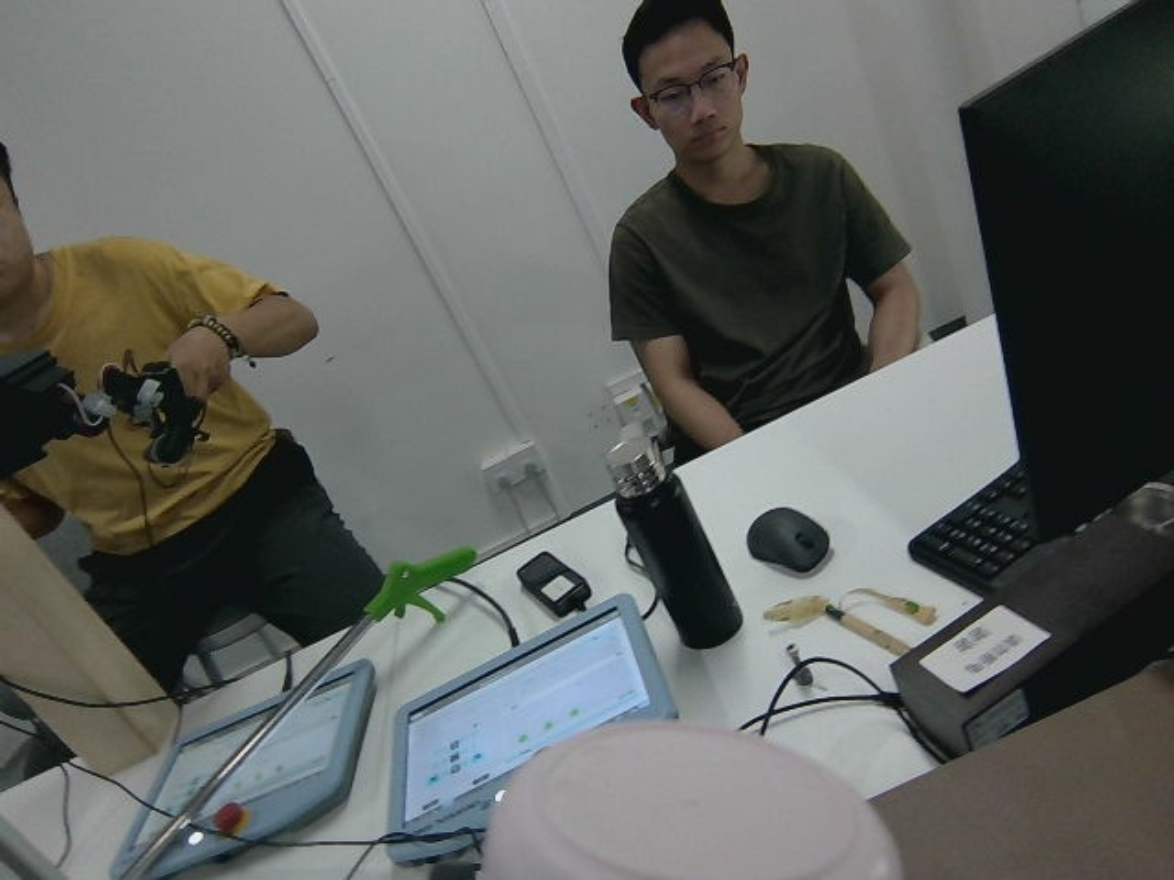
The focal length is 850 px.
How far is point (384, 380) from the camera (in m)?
2.346
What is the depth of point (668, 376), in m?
1.504
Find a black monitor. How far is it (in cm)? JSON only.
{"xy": [1070, 142], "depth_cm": 48.3}
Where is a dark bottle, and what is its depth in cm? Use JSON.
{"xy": [657, 514], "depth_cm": 79.6}
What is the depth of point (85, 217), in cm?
208.9
